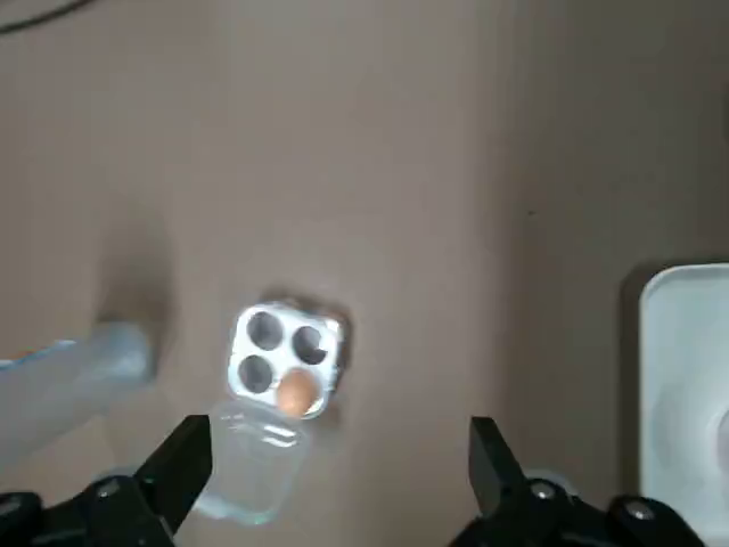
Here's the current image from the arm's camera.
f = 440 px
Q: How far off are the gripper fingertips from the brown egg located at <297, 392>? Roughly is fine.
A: 27 centimeters.
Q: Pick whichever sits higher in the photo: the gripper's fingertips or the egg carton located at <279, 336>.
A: In the photo, the egg carton located at <279, 336> appears higher than the gripper's fingertips.
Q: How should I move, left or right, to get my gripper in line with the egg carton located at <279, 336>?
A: Left for the egg carton located at <279, 336>.
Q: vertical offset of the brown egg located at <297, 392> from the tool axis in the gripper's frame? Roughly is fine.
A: It's 9 centimeters down in the gripper's frame.
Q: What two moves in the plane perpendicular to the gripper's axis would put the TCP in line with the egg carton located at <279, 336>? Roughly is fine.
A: Move 8 centimeters left and 4 centimeters down.
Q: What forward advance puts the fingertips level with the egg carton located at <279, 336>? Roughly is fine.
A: 28 centimeters more.
